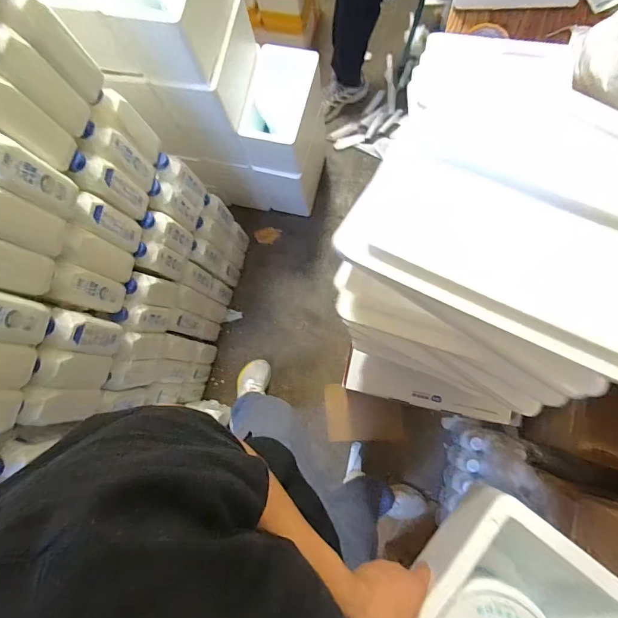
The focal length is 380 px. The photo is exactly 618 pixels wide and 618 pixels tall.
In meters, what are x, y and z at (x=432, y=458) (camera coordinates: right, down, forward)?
(0.420, 0.508, 1.249)

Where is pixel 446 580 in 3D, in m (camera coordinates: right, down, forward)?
(0.149, 0.292, 0.392)

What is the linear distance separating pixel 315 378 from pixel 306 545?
102.8 cm

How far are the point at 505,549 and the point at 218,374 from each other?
107.3 centimetres

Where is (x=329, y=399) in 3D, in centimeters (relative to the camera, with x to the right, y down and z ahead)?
(7.5, 32.5, 133.0)

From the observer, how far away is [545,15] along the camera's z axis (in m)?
0.865

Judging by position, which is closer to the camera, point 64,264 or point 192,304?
point 64,264

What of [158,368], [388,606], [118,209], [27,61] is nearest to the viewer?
[388,606]

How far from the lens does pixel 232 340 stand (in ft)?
4.659

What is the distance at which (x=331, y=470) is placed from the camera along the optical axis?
1254 mm

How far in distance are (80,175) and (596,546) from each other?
1.326m

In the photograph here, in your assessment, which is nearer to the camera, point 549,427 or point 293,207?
point 549,427

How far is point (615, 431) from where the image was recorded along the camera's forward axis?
1153 millimetres

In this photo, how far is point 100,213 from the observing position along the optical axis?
748mm

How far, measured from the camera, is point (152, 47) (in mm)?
812

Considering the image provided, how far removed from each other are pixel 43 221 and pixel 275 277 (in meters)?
0.854

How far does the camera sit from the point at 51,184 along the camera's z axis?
0.617m

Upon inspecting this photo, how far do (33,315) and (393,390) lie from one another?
0.619m

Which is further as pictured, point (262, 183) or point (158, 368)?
point (262, 183)

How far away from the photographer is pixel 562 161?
477 millimetres

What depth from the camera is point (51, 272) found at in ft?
2.169

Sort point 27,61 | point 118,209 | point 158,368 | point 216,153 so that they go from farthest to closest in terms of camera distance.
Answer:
1. point 216,153
2. point 158,368
3. point 118,209
4. point 27,61

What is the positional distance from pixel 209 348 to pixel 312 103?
33.30 inches
